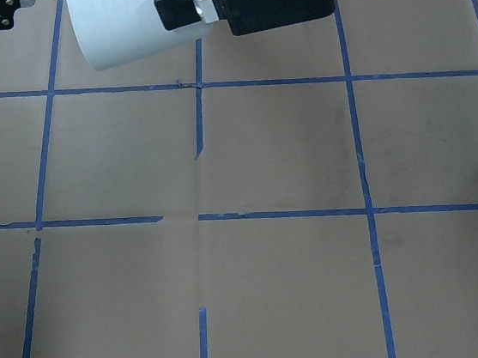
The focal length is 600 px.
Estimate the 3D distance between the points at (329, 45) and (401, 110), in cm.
16.5
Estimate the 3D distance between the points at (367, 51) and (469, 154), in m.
0.24
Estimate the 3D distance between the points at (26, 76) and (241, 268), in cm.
49.2
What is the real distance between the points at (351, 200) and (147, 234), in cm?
30.5
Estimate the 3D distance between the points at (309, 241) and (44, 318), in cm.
39.0
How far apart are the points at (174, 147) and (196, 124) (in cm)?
5.3
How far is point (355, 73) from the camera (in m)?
0.98
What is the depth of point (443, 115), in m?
0.94
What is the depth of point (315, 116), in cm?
94.3
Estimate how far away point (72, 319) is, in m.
0.83
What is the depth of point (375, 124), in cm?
93.6
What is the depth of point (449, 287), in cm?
82.1
